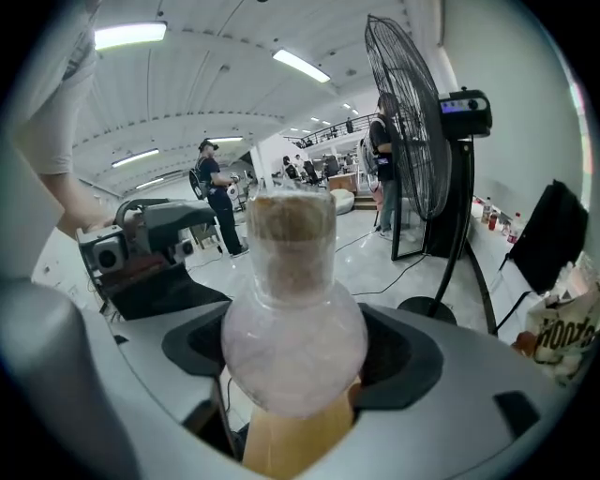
camera proximity the spot at (340, 197) vs the spot at (204, 262) - The spot at (204, 262).
camera-nearest of the spot at (182, 145) and the spot at (388, 177) - The spot at (388, 177).
the spot at (214, 135) observed depth - 3.69 m.
the spot at (355, 199) depth from viewpoint - 3.51 m.
the spot at (363, 200) camera distance - 3.34 m.
the spot at (204, 262) ↔ the spot at (388, 177) distance - 3.01 m.
the spot at (340, 197) distance from the spot at (363, 200) - 0.60 m.
